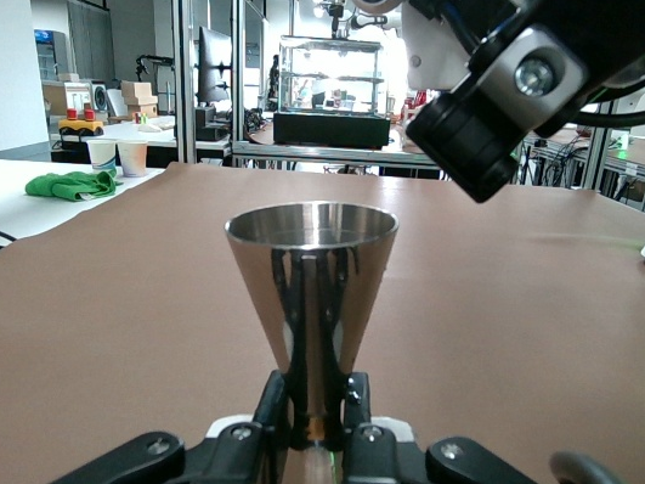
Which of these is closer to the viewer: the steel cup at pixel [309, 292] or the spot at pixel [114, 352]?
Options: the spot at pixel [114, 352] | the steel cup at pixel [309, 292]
the steel cup at pixel [309, 292]
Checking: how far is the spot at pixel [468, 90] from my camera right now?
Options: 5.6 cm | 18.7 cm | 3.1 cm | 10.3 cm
18.7 cm
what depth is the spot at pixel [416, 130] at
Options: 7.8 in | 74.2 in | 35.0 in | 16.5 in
7.8 in
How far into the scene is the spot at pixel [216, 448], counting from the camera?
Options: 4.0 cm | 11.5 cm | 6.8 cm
11.5 cm
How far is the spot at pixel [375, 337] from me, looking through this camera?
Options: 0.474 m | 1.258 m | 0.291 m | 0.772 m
0.474 m
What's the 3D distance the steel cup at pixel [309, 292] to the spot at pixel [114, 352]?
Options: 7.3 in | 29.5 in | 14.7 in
14.7 in
